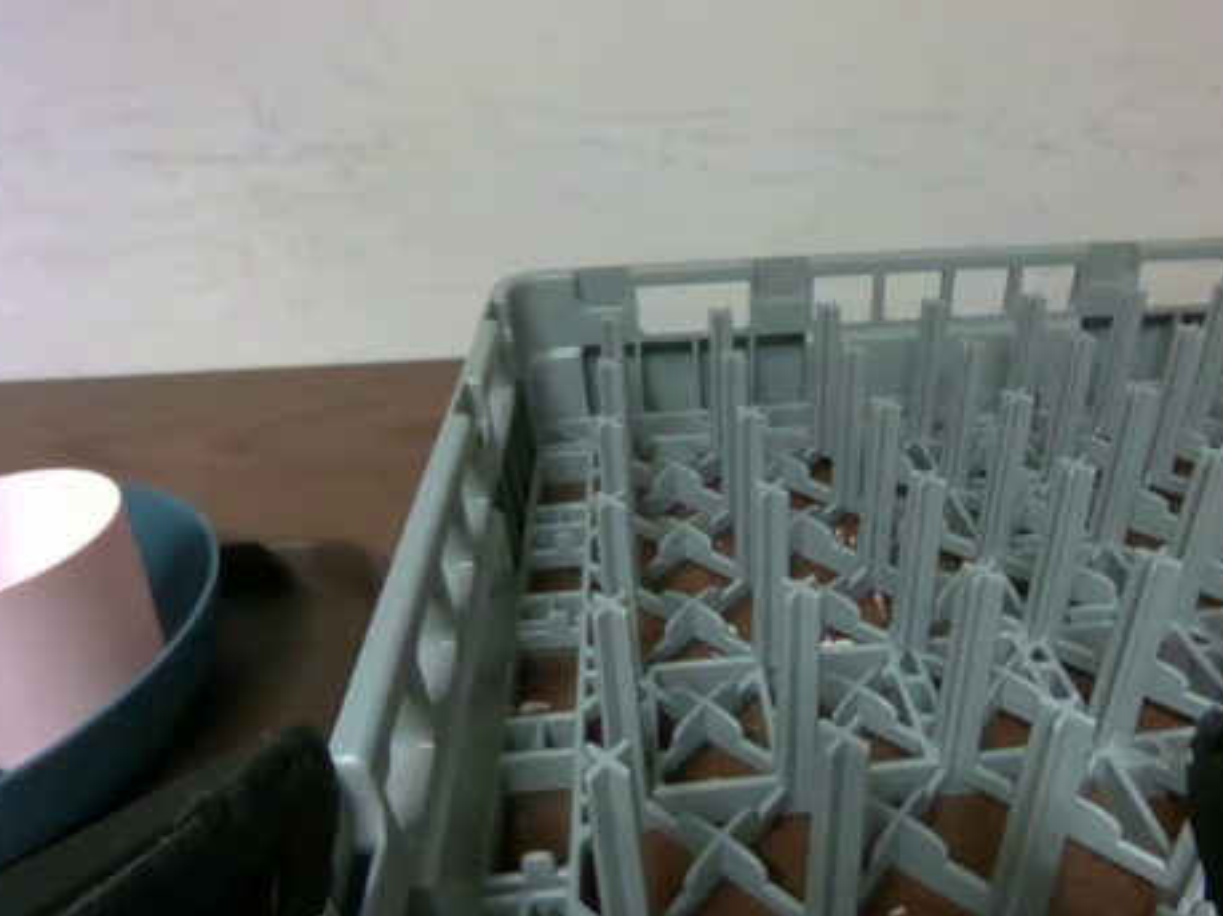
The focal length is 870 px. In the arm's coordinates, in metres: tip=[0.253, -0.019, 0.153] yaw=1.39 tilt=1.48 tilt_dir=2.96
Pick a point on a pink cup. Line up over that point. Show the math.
Pink cup: pixel (17, 602)
Spot straight below the gripper: below the image
Offset right in the image ≈ -0.211 m
Offset up in the image ≈ 0.130 m
Image right, in the arm's axes = (cos(yaw), sin(yaw)) = (cos(1.39), sin(1.39)) = (0.180, 0.984)
Image up, in the arm's axes = (-sin(yaw), cos(yaw)) = (-0.984, 0.180)
Move = offset right · image right + offset up · image up = -0.211 · (0.180, 0.984) + 0.130 · (-0.984, 0.180) = (-0.166, -0.184) m
Goal = tip + move = (0.253, -0.019) + (-0.166, -0.184) = (0.087, -0.203) m
Length of the move = √((-0.166)² + (-0.184)²) = 0.248 m
Already lined up (within 0.02 m)? 0.248 ≥ 0.02, so no
